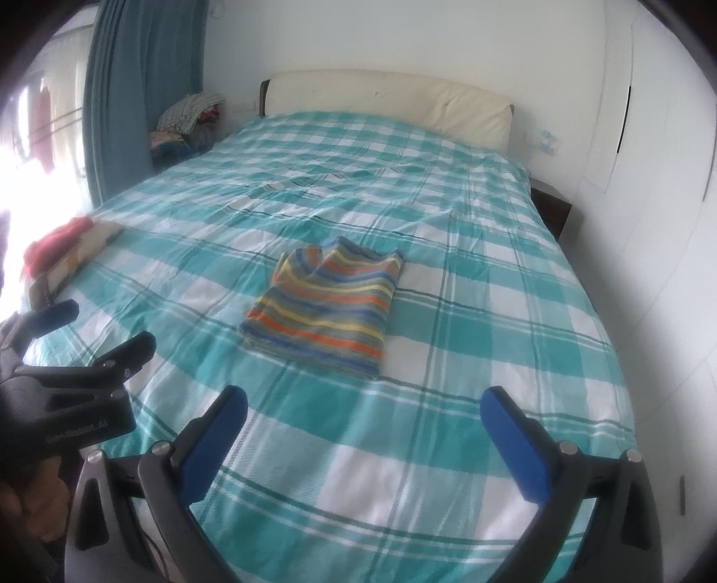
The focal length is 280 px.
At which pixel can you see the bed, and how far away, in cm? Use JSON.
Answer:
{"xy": [471, 278], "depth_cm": 48.0}

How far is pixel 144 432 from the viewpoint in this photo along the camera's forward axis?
23.1 cm

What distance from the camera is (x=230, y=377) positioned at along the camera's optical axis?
1.014 feet

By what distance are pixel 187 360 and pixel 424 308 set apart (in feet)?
1.176

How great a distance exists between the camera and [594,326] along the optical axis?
0.400 metres

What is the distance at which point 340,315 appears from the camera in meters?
0.377

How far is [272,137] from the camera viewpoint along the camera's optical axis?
1336 millimetres

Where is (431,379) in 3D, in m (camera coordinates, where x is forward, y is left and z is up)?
(0.330, -0.087, -0.089)

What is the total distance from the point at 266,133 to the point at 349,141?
56.5cm

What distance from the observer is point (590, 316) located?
0.419 meters

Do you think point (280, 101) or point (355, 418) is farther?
point (280, 101)

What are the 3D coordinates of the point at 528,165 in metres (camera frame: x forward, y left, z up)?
(1.438, -1.133, 0.972)

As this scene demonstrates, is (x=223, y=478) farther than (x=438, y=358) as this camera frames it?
No

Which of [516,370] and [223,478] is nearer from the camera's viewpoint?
[223,478]

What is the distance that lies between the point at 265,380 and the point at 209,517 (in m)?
0.180

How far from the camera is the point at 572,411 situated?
285mm

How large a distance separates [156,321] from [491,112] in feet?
5.891

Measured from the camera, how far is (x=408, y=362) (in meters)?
0.349
